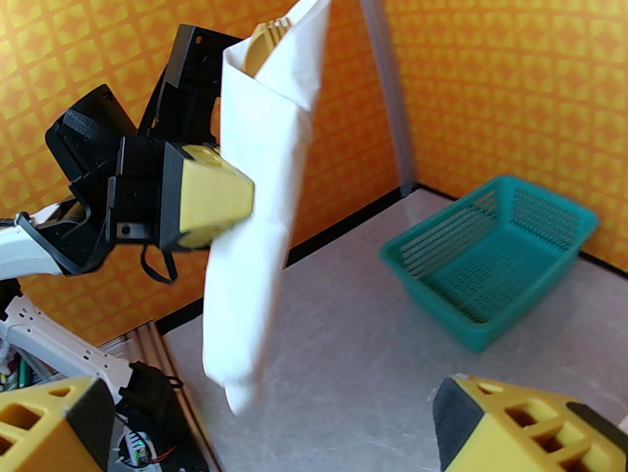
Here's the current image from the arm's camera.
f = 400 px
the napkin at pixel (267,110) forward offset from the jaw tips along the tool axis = 11.5 centimeters
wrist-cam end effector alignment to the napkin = 0.1 centimeters left / 3.9 centimeters up
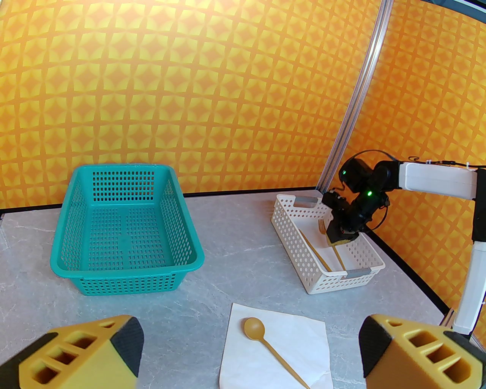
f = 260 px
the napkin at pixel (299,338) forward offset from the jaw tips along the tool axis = 19.4 centimeters
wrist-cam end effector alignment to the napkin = 11.6 centimeters right / 33.6 centimeters down
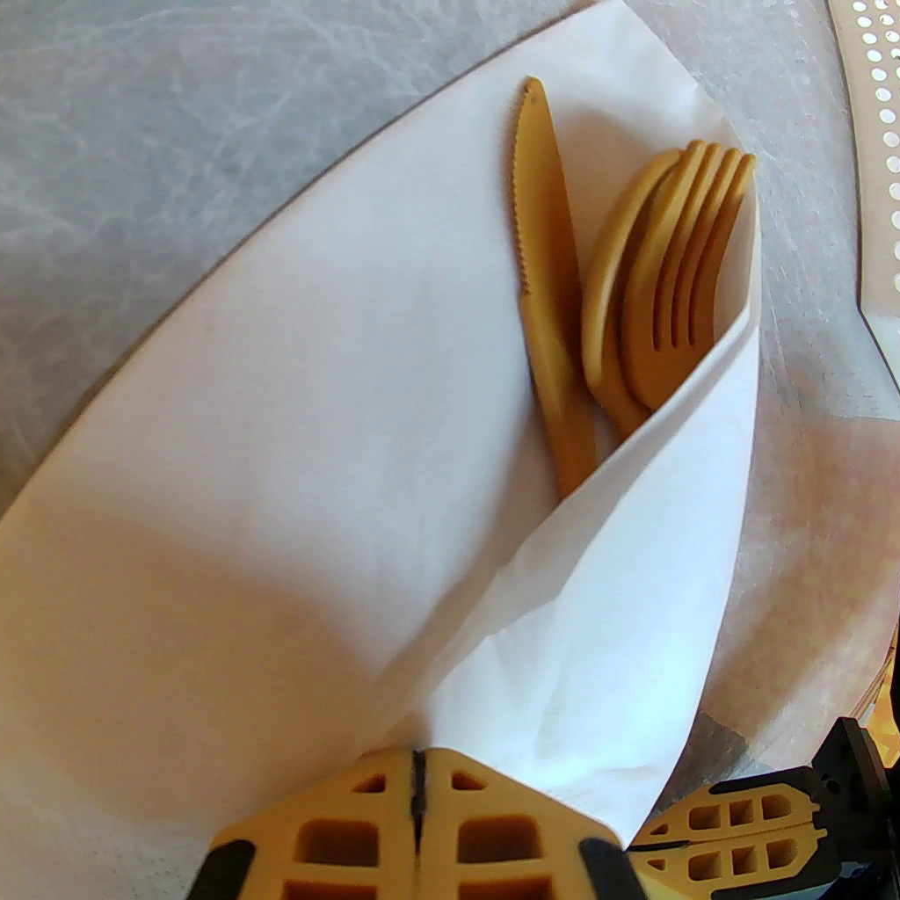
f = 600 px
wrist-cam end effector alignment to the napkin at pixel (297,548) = 0.8 centimeters left / 3.9 centimeters up
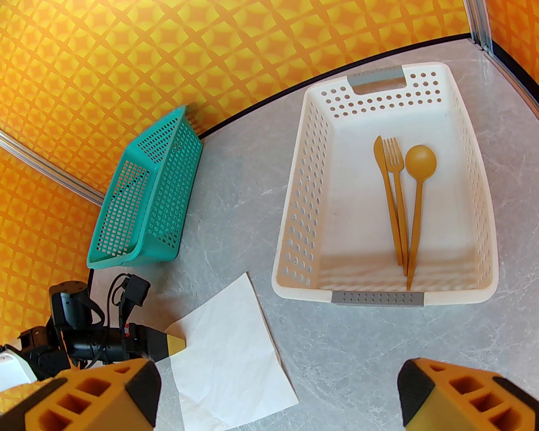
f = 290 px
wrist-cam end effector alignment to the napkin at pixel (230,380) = 5.9 centimeters left / 24.8 centimeters down
